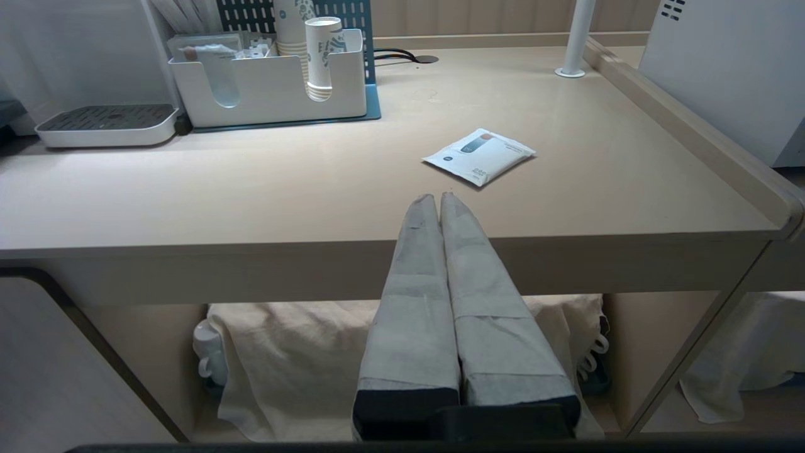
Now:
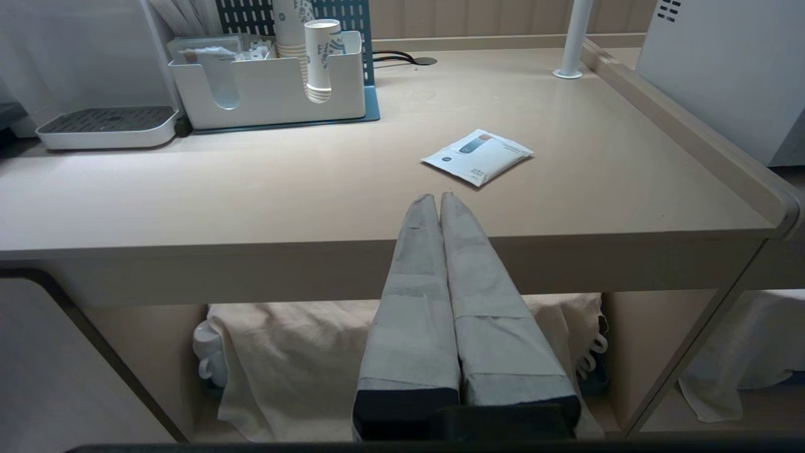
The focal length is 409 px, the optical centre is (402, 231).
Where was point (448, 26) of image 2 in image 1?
[449, 23]
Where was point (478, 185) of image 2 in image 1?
[479, 185]
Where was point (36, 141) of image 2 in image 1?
[36, 139]
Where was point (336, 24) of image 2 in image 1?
[337, 21]
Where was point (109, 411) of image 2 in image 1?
[109, 410]
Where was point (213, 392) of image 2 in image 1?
[213, 391]
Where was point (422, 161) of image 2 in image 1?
[424, 160]
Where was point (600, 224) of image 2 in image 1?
[603, 225]
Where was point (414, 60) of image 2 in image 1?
[415, 58]
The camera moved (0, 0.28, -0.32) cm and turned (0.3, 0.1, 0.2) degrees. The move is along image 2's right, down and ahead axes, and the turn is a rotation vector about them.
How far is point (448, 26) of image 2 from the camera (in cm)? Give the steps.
Same point in image 1: (449, 23)
Lens distortion: small
Without the rotation = (449, 23) rotated by (-0.3, -0.1, -0.2) degrees = (447, 26)
Disparity in x = 447 - 448 = -1 px, too small to triangulate
Depth by eye ~ 95.0 cm
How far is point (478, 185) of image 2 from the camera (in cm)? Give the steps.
Same point in image 1: (479, 185)
Lens distortion: small
Without the rotation = (479, 185) rotated by (-0.3, -0.1, -0.2) degrees = (478, 187)
Disparity in y = 187 - 185 = 2 px, too small to triangulate
Depth by eye ~ 49.6 cm
